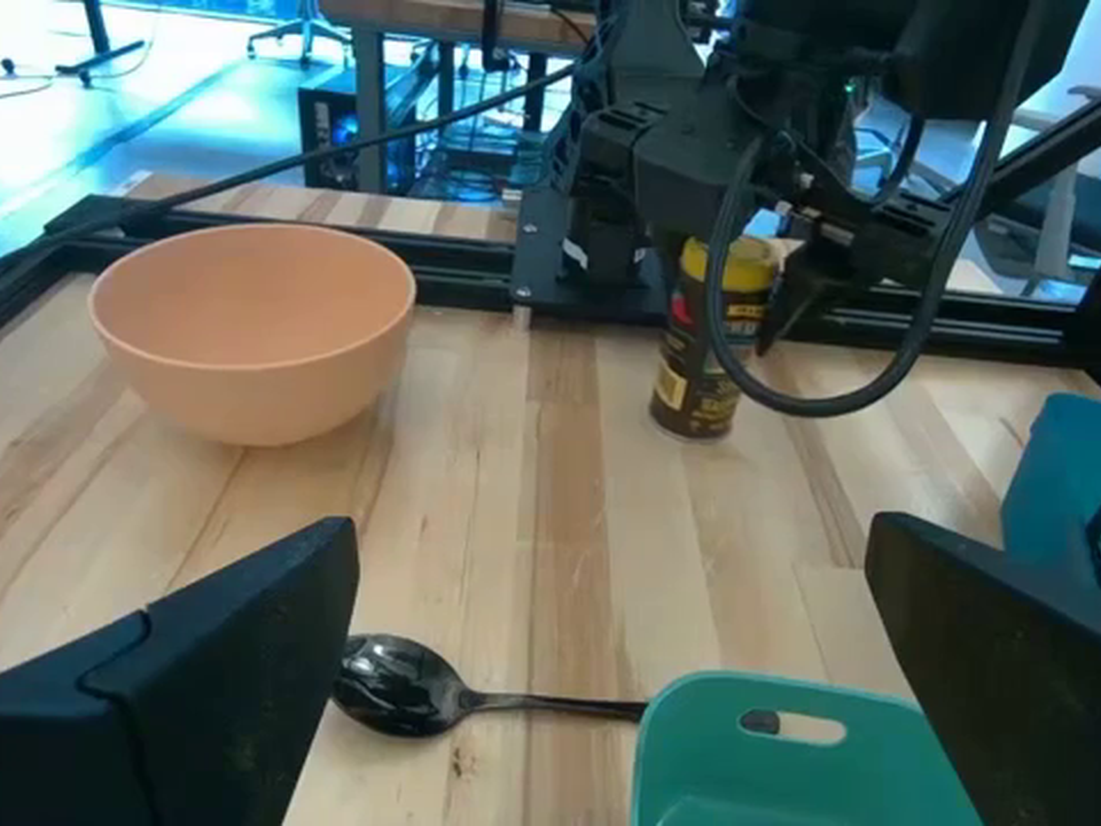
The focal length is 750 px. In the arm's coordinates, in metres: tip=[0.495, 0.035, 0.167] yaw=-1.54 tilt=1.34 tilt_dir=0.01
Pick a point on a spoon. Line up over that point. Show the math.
Spoon: pixel (402, 691)
Going straight down, the gripper lands: below the image
Gap right in the image ≈ -0.052 m
Gap up in the image ≈ 0.084 m
Image right, in the arm's axes = (cos(yaw), sin(yaw)) = (cos(-1.54), sin(-1.54)) = (0.031, -1.000)
Image up, in the arm's axes = (-sin(yaw), cos(yaw)) = (1.000, 0.031)
Move = gap right * image right + gap up * image up = -0.052 * (0.031, -1.000) + 0.084 * (1.000, 0.031) = (0.082, 0.055) m
New position = tip + move = (0.495, 0.035) + (0.082, 0.055) = (0.577, 0.090) m
Distance to move = sqrt(0.082^2 + 0.055^2) = 0.099 m
Lined up to begin with (within 0.02 m)? 0.099 >= 0.02, so no
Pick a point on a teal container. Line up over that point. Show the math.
Teal container: pixel (728, 776)
Going straight down, the gripper lands: below the image
Gap right in the image ≈ 0.058 m
Gap up in the image ≈ 0.058 m
Image right, in the arm's axes = (cos(yaw), sin(yaw)) = (cos(-1.54), sin(-1.54)) = (0.031, -1.000)
Image up, in the arm's axes = (-sin(yaw), cos(yaw)) = (1.000, 0.031)
Move = gap right * image right + gap up * image up = 0.058 * (0.031, -1.000) + 0.058 * (1.000, 0.031) = (0.060, -0.056) m
New position = tip + move = (0.495, 0.035) + (0.060, -0.056) = (0.555, -0.021) m
Distance to move = sqrt(0.060^2 + (-0.056)^2) = 0.082 m
Lined up to begin with (within 0.02 m)? 0.082 >= 0.02, so no
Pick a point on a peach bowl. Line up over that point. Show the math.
Peach bowl: pixel (248, 313)
Going straight down, the gripper lands: below the image
Gap right in the image ≈ -0.175 m
Gap up in the image ≈ 0.301 m
Image right, in the arm's axes = (cos(yaw), sin(yaw)) = (cos(-1.54), sin(-1.54)) = (0.031, -1.000)
Image up, in the arm's axes = (-sin(yaw), cos(yaw)) = (1.000, 0.031)
Move = gap right * image right + gap up * image up = -0.175 * (0.031, -1.000) + 0.301 * (1.000, 0.031) = (0.296, 0.184) m
New position = tip + move = (0.495, 0.035) + (0.296, 0.184) = (0.791, 0.219) m
Distance to move = sqrt(0.296^2 + 0.184^2) = 0.349 m
Lined up to begin with (within 0.02 m)? 0.349 >= 0.02, so no
